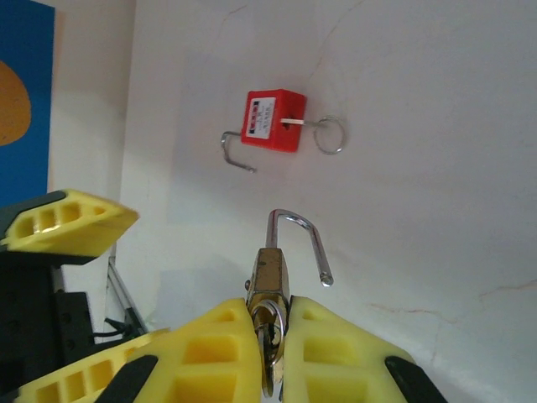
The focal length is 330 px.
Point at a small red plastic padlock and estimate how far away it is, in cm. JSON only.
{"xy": [269, 107], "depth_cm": 21.6}
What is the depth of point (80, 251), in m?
0.202
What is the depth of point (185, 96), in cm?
39.9
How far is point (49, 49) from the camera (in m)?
0.604
